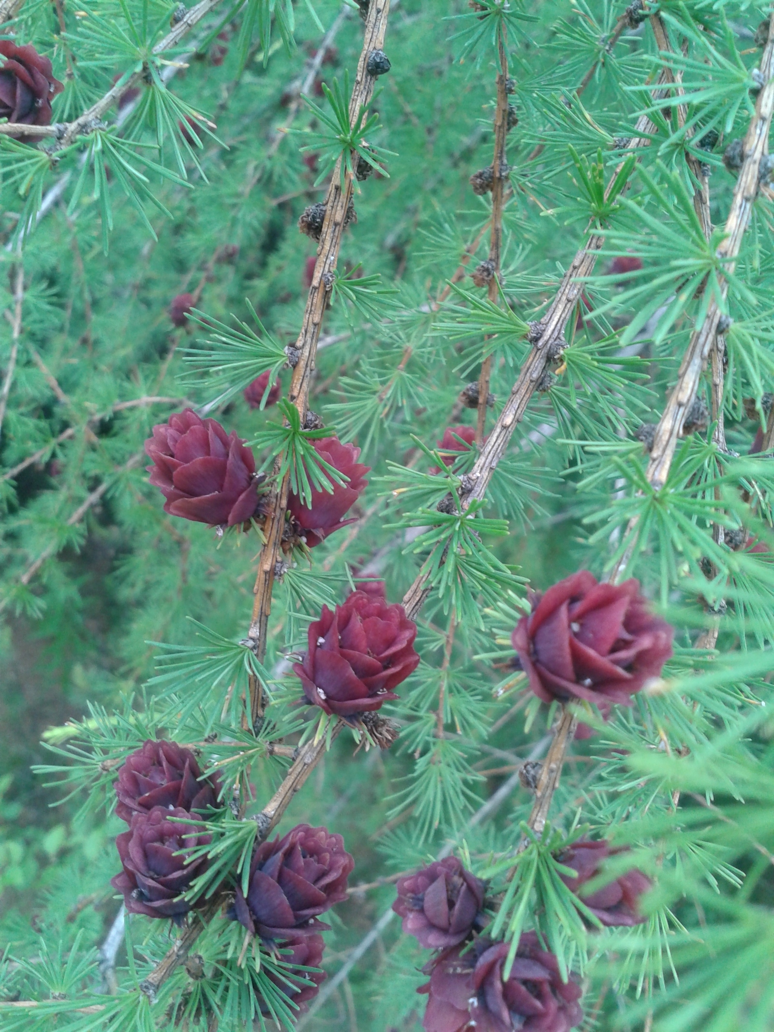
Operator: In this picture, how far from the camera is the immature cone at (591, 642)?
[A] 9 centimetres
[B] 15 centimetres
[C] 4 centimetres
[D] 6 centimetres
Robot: [B]
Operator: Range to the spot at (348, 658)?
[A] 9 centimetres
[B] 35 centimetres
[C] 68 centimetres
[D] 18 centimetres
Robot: [D]
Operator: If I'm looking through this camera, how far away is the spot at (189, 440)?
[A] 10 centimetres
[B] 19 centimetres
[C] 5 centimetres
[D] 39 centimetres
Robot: [B]
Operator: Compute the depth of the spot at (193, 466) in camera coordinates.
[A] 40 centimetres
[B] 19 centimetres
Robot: [B]
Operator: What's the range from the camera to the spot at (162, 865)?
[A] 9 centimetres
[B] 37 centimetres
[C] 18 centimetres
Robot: [C]
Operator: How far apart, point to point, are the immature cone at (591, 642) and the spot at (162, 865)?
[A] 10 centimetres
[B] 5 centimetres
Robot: [A]
